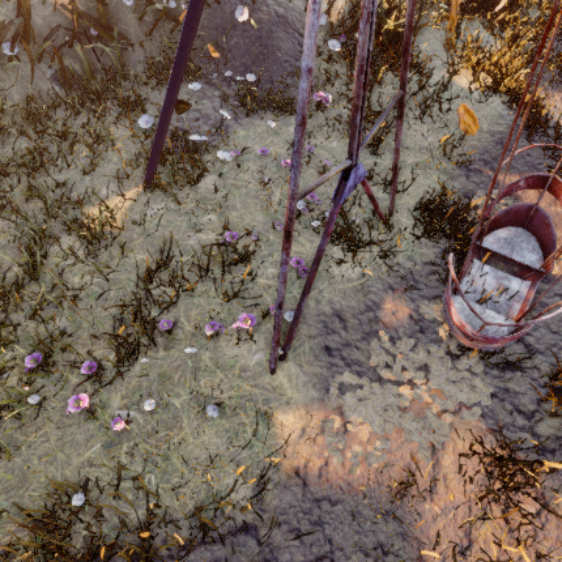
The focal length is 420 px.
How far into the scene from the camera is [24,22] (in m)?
7.54

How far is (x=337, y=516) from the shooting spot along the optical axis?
12.3ft

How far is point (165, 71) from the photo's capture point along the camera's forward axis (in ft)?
29.1

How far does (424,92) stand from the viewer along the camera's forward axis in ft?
25.4

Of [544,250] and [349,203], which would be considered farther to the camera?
[349,203]

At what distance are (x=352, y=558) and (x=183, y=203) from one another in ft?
16.6

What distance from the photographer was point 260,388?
4.57 meters

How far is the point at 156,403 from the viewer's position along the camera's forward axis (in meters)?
4.42

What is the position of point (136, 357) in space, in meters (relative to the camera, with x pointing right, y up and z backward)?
(-1.58, -0.87, -4.83)

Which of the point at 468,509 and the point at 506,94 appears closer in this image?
the point at 468,509

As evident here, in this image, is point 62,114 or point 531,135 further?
point 62,114

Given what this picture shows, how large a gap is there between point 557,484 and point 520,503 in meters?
0.49

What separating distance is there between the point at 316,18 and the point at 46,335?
4.50m

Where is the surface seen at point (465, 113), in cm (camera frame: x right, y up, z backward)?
(223, 200, -491)

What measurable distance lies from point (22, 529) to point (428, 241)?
18.5 ft

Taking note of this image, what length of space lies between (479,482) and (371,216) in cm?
380

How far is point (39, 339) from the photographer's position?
465 cm

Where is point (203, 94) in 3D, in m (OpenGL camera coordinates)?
(-1.45, 3.58, -8.56)

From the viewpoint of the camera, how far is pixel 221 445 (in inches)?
166

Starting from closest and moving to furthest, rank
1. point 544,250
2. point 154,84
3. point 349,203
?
1. point 544,250
2. point 349,203
3. point 154,84

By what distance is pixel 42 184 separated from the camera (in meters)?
6.91

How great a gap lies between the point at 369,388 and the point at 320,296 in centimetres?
135

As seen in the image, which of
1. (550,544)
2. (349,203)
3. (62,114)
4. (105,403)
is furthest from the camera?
(62,114)
